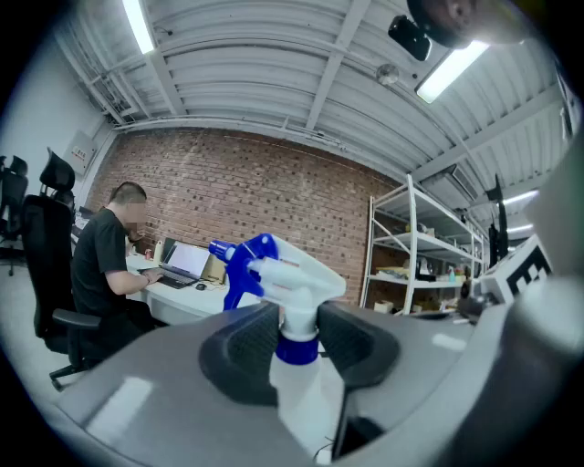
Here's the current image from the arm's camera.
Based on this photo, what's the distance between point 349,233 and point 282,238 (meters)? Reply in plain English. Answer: 0.76 m or so.
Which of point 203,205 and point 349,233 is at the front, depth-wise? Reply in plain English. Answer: The nearer one is point 203,205.
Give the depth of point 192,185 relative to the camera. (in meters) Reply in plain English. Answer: Roughly 1.26 m from the viewpoint.
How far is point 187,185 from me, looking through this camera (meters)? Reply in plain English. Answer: 1.25 m from the camera.
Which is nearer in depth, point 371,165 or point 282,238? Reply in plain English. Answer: The closer one is point 282,238.
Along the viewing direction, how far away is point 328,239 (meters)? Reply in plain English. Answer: Around 1.46 m.
